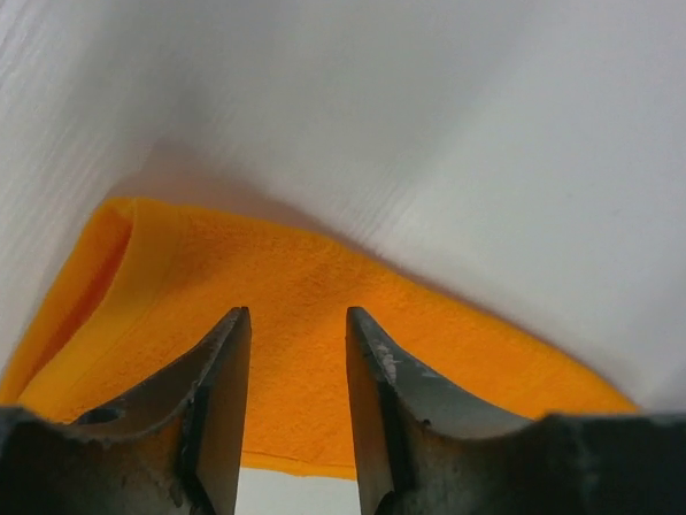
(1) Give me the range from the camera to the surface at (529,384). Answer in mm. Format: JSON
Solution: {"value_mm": 305}
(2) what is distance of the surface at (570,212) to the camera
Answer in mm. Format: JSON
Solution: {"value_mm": 265}
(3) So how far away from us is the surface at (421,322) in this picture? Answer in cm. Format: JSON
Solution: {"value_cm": 24.0}
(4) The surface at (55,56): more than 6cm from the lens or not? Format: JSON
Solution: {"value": true}
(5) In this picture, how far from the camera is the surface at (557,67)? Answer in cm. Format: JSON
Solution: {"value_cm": 21.5}
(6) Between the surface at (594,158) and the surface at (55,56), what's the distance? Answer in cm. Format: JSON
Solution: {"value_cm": 23.7}
